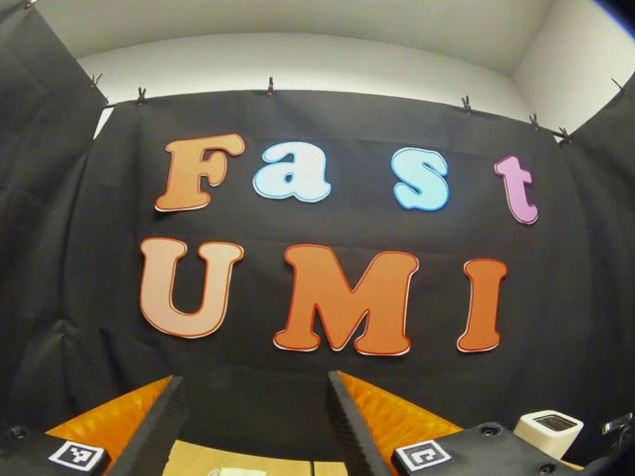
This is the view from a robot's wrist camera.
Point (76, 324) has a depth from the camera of 60.4 centimeters.
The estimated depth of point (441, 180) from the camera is 80.0 centimeters.
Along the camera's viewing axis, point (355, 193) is 78.1 centimeters out.
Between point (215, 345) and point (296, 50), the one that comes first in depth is point (215, 345).
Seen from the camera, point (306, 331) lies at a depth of 67.1 centimeters.
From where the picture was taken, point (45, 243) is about 57.4 centimeters away.
